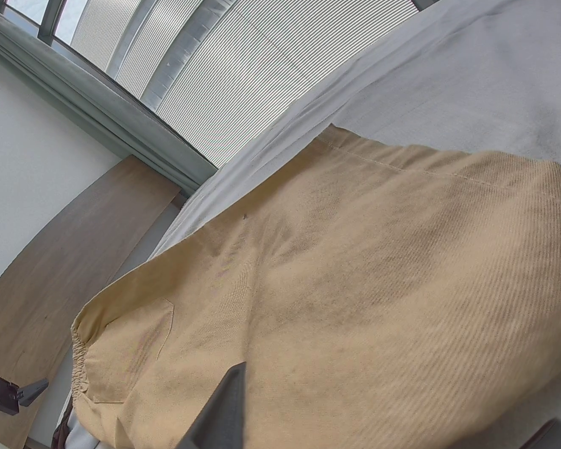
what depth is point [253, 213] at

From the lens, point [253, 213] is about 26.7 cm away.

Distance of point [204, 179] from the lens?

Measured from the camera, point [204, 179] is 121.8 cm away.

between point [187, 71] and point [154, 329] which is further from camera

Given point [187, 71] and point [154, 329], the farther one from the lens is point [187, 71].

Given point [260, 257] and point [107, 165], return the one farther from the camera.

Checking point [260, 257] against point [107, 165], the farther from the camera turns out to be point [107, 165].

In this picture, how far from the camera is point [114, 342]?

Looking through the camera, point [114, 342] is about 20.5 cm away.

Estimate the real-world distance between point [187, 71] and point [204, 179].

The estimated distance from point [204, 179] to point [187, 71] is 59.1 cm.

